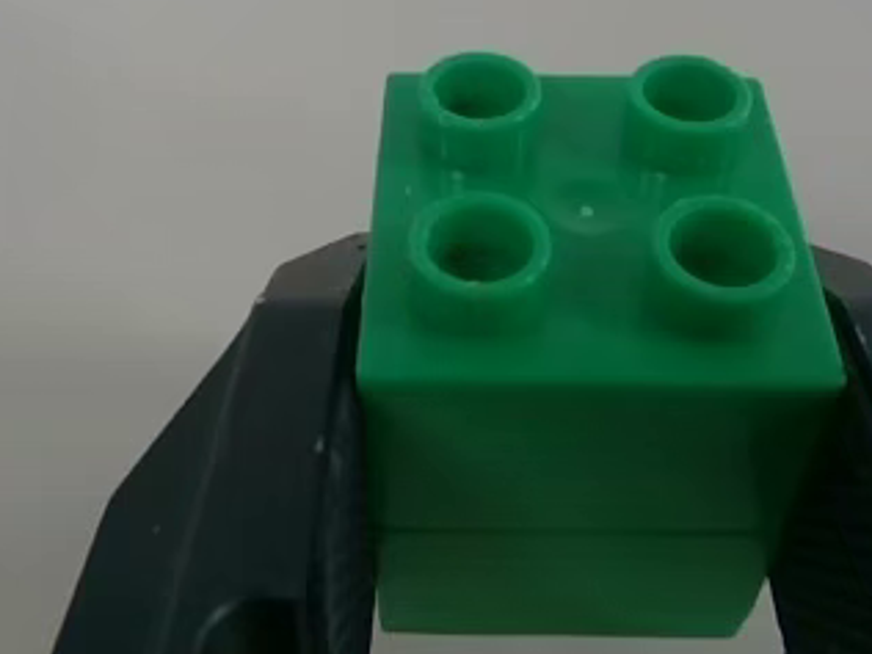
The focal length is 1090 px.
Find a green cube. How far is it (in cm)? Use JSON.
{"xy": [591, 338], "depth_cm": 7.2}
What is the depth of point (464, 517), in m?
0.08
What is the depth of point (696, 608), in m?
0.09
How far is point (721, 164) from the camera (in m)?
0.08
